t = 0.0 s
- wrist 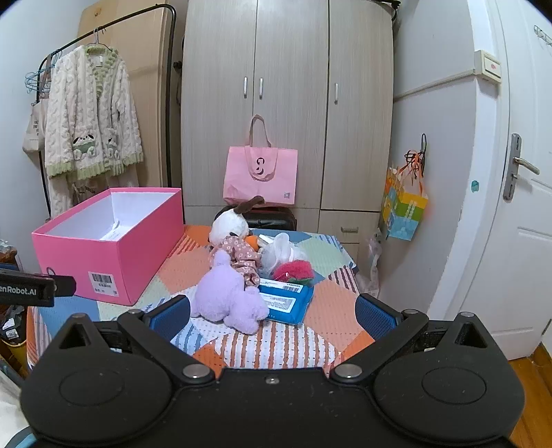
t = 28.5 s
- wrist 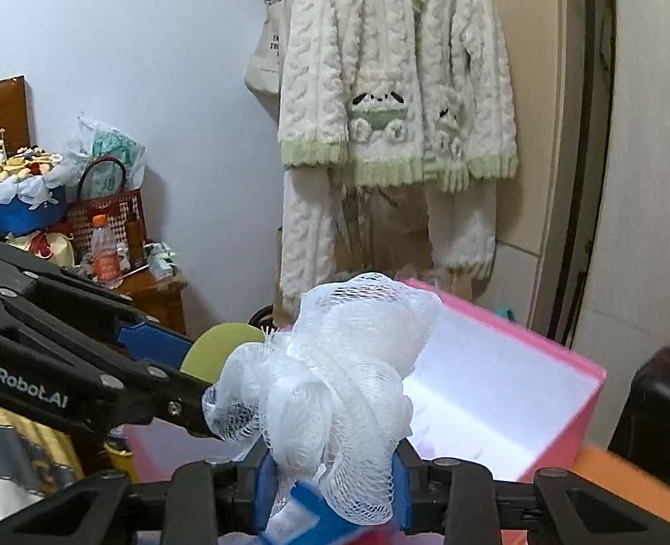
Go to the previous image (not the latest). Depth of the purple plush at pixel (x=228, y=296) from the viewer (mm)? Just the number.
315

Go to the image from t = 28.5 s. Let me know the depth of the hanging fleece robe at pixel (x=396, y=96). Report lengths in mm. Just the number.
909

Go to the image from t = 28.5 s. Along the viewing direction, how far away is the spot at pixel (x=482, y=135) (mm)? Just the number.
1022

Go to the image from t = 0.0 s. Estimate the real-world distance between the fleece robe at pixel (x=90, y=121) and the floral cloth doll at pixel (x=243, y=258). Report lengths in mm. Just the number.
1024

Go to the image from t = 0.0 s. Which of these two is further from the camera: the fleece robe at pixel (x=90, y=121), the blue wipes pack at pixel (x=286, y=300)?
fleece robe

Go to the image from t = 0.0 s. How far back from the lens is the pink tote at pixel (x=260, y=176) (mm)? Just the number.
1093

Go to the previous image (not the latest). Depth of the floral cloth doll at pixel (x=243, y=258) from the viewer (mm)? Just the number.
377

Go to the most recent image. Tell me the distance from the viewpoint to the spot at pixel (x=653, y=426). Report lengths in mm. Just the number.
693

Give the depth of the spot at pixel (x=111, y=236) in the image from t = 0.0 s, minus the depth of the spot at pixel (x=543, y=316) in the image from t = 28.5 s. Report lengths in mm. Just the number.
-700

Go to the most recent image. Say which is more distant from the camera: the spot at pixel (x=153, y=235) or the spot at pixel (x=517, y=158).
spot at pixel (x=153, y=235)

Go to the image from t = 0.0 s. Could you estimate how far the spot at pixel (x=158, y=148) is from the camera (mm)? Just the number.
1238

